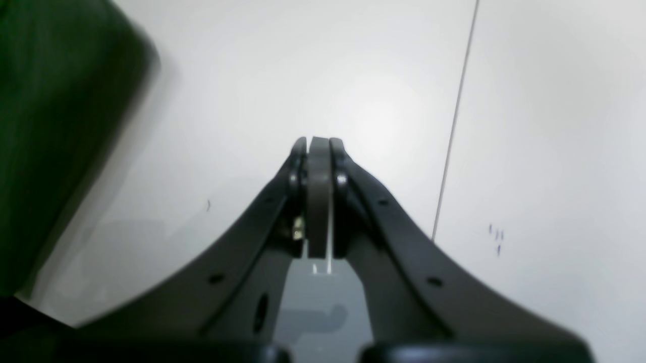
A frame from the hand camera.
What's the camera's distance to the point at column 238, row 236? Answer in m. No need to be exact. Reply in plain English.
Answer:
Close to 0.07 meters.
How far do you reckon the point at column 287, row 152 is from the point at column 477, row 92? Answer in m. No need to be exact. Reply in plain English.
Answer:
Close to 0.12 meters.
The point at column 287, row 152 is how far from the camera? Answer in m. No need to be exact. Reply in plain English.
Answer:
0.18 meters, roughly.
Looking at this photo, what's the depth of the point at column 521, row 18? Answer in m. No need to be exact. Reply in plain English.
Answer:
Its depth is about 0.17 meters.
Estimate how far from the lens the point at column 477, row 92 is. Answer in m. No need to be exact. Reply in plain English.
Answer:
The point at column 477, row 92 sits about 0.17 meters away.
